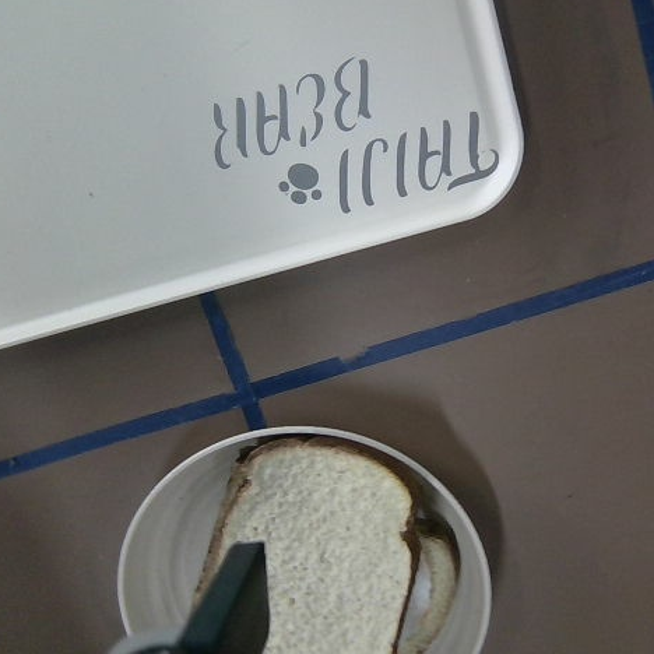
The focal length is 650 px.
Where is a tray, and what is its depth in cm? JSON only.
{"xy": [178, 140], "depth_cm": 31.5}
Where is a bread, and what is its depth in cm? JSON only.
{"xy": [330, 510], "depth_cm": 32.4}
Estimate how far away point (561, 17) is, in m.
0.30
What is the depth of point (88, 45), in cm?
30.6
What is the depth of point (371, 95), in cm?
30.9
